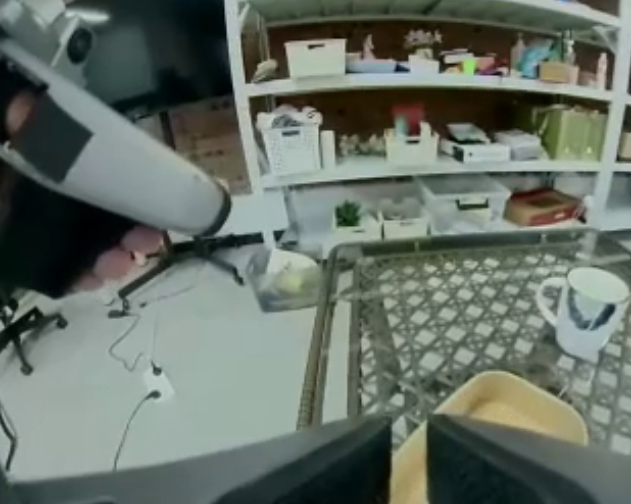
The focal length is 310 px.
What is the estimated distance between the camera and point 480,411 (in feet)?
0.80

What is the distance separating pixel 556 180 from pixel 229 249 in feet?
8.27

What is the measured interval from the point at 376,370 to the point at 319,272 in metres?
1.21

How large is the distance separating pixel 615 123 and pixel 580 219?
0.65 m

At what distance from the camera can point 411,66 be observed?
126.9 centimetres

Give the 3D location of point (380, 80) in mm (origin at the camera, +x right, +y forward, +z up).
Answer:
(252, 1247, 757)

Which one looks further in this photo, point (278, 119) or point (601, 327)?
point (278, 119)

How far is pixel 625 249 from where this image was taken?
420 mm

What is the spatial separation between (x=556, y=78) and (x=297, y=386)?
1.84 metres

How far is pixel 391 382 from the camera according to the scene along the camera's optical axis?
32.9 centimetres

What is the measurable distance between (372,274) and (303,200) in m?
1.69

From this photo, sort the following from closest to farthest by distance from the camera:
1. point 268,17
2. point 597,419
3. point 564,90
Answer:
point 597,419
point 564,90
point 268,17

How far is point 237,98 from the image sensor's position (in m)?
1.34

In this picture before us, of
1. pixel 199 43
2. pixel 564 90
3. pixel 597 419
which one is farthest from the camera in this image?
pixel 199 43

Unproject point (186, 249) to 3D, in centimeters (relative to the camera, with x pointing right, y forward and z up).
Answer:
(-94.4, 230.4, 1.9)

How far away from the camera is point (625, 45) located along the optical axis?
0.93 meters

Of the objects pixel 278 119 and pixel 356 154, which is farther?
pixel 356 154

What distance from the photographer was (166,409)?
1144 mm

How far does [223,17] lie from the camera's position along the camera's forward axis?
4.464 ft

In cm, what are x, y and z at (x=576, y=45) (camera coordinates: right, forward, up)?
(171.4, 143.8, 153.2)

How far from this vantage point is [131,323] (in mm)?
1688

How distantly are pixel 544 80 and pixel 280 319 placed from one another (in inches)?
69.32

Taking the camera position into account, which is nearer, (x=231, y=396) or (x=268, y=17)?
(x=231, y=396)
